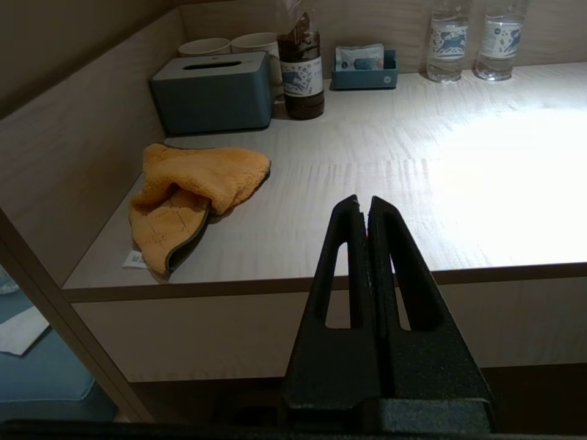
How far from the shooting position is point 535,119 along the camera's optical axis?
562 mm

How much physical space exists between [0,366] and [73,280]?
34.8 cm

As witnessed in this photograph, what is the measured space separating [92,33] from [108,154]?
147 mm

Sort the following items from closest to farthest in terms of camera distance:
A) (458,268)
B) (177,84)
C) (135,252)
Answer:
1. (458,268)
2. (135,252)
3. (177,84)

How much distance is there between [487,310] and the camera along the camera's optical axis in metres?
0.38

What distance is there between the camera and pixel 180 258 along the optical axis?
1.379ft

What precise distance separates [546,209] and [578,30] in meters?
0.50

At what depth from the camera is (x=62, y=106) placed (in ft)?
1.37

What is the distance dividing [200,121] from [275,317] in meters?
0.35

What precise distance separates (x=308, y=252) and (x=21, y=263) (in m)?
0.26

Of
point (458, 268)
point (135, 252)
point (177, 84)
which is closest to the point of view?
point (458, 268)

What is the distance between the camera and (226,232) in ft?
1.46

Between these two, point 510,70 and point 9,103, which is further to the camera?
point 510,70

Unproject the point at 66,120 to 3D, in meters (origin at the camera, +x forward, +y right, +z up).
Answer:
(0.424, -0.228, 0.100)

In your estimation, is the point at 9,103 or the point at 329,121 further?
the point at 329,121

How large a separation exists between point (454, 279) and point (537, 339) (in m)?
0.14

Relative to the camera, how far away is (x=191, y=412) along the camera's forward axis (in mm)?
632

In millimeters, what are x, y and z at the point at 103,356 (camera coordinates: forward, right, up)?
(466, -213, -155)

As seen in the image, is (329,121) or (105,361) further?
(329,121)

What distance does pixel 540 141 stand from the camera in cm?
51.2

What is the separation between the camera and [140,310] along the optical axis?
41.4cm

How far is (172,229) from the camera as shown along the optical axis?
17.06 inches

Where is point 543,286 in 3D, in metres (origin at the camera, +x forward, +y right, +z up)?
(0.359, 0.239, -0.064)
